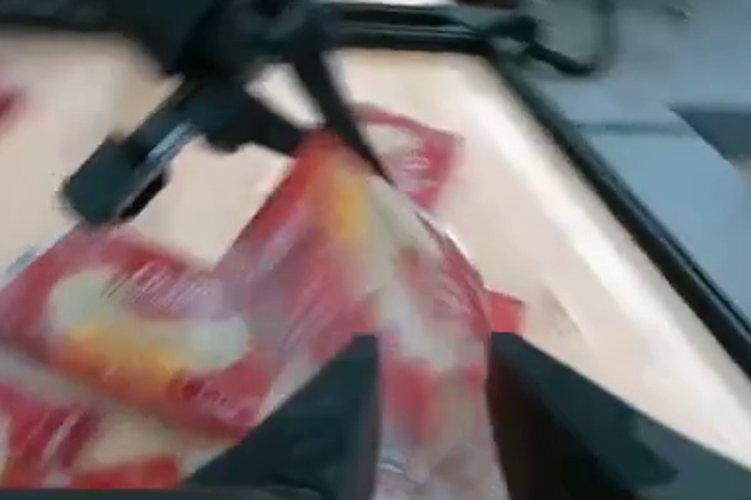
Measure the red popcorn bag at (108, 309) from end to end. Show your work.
Real size ≈ 15.9 cm
Edges: (20, 269), (272, 384)
Apparent size = sqrt((272 - 20)^2 + (384 - 269)^2) = 277 px
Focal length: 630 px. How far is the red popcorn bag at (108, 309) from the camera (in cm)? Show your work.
Depth = focal length * real size / apparent size = 630 * 15.9 / 277 = 36.2 cm
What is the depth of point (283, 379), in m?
0.34
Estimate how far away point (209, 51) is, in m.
0.23
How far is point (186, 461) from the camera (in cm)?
29.7
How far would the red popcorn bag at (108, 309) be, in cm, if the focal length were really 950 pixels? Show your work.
Depth = focal length * real size / apparent size = 950 * 15.9 / 277 = 54.5 cm
